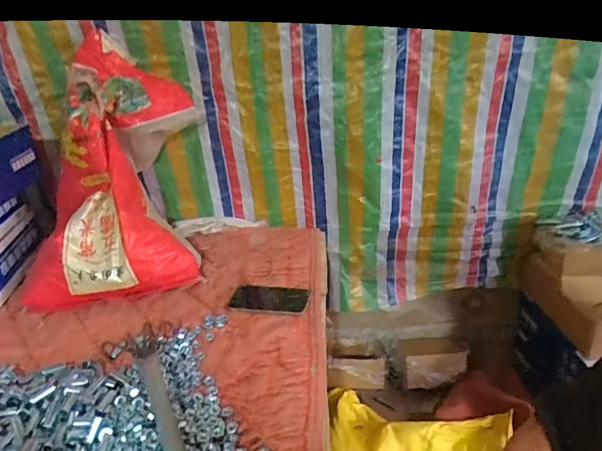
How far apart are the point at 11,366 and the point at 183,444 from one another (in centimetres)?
36.0

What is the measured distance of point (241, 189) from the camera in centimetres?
100.4

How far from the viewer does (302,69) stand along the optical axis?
782 mm

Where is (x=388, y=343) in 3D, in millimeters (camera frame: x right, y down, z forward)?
(255, 344, 1260)

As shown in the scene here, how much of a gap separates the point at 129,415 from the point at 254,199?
56.0 cm

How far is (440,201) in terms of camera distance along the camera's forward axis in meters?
1.009

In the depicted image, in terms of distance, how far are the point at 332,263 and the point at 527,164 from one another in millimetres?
521

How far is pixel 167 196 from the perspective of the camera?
1.005 metres

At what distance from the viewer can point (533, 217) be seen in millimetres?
1035

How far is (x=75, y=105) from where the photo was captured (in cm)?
76.6

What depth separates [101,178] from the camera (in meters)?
0.791

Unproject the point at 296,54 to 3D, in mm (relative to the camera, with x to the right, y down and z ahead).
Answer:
(-8, -303, 763)

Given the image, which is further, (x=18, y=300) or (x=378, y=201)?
(x=378, y=201)

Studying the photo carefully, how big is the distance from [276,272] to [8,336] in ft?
1.615

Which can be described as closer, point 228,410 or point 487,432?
point 228,410

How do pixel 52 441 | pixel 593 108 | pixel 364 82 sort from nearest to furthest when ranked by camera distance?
1. pixel 52 441
2. pixel 364 82
3. pixel 593 108

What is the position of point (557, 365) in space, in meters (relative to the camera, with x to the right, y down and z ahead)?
(0.632, 0.345, 1.066)

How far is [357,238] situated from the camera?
3.491ft

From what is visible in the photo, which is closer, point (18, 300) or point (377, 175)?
point (18, 300)

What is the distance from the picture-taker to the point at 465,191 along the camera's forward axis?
101.9cm

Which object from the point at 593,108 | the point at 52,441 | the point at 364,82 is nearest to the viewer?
the point at 52,441

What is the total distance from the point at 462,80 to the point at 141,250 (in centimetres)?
70.1

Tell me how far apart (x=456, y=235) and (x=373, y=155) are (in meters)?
0.307
